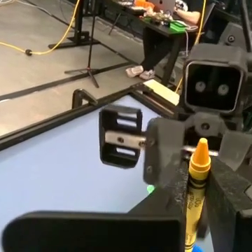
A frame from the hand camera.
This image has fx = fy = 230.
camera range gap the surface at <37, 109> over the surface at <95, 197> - 58.7 inches
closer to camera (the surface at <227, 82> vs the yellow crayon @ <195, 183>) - the yellow crayon @ <195, 183>
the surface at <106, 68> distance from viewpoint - 105.3 inches
